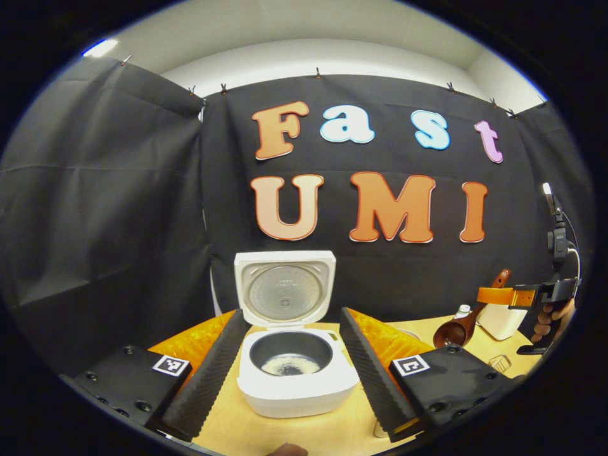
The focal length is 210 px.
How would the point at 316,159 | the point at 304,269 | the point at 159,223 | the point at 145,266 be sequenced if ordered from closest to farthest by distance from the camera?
the point at 304,269
the point at 145,266
the point at 159,223
the point at 316,159

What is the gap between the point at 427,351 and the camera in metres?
0.073

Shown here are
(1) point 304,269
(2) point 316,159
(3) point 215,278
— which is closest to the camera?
(1) point 304,269

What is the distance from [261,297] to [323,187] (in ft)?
1.789

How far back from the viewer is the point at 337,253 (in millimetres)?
815

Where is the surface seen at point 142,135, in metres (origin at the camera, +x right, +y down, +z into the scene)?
(-0.629, -0.422, 0.526)

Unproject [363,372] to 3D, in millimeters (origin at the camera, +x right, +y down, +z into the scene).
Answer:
(35, 89, 80)

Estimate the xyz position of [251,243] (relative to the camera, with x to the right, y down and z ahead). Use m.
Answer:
(-0.259, 0.087, 0.967)

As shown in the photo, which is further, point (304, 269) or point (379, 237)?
point (379, 237)

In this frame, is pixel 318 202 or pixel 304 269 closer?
pixel 304 269

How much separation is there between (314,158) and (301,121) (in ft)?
0.754

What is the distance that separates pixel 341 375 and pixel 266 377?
15.4cm

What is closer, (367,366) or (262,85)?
(367,366)

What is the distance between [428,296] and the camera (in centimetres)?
71.6

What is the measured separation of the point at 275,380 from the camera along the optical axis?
29.2 cm

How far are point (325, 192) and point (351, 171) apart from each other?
144 mm

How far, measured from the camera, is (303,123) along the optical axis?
2.668ft

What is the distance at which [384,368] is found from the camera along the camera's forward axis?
0.219 feet

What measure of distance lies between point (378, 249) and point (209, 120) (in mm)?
1150

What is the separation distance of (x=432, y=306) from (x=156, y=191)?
1.292 metres

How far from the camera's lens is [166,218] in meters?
0.689

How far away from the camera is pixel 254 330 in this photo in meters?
0.691

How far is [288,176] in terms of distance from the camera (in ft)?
2.790
